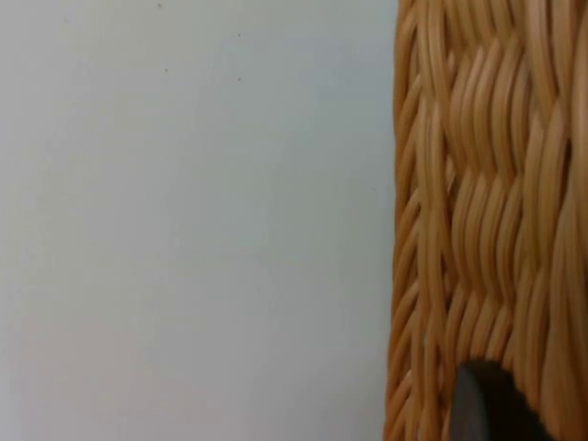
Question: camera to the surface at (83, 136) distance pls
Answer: That's 20.7 centimeters.

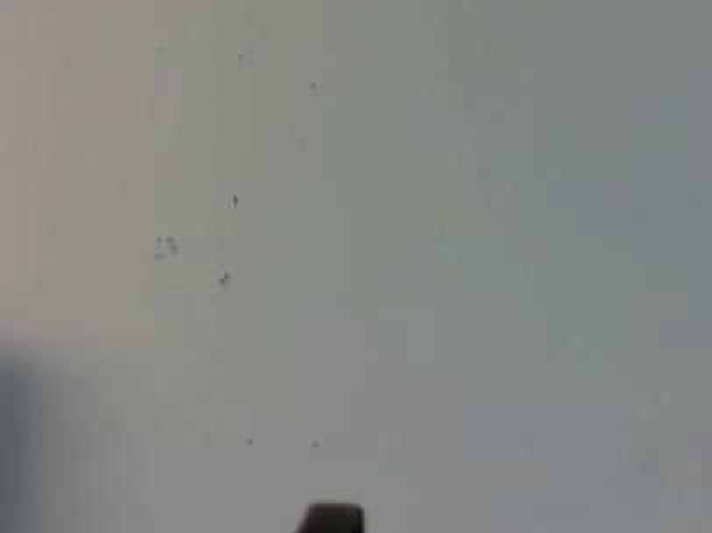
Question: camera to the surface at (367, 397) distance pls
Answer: That's 45.7 centimeters.

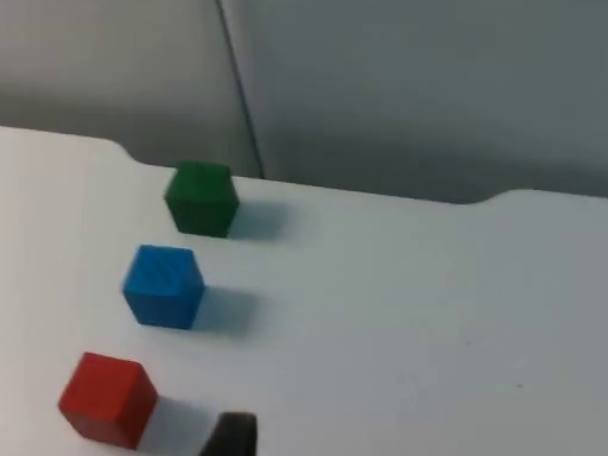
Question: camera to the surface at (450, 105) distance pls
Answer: That's 68.2 centimeters.

